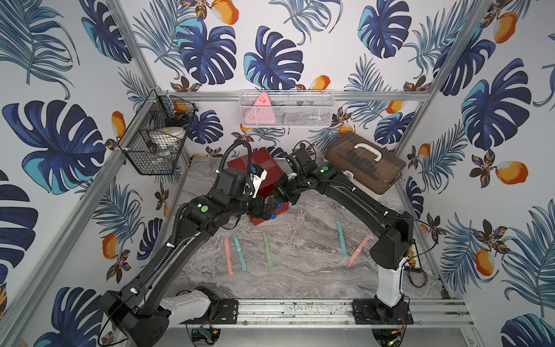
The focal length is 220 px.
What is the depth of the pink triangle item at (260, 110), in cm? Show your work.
True span ≈ 11.7 cm
Endpoints: (260, 95), (260, 124)
Apparent span = 124 − 95 = 29 px
Distance from the camera = focal length × true span / apparent span = 220 × 11.7 / 29 = 88.8 cm
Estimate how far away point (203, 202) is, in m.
0.482
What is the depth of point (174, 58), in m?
0.847
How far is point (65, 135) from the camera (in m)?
0.551
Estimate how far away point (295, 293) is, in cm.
80.1
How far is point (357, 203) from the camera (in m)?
0.528
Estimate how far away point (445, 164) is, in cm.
87.9
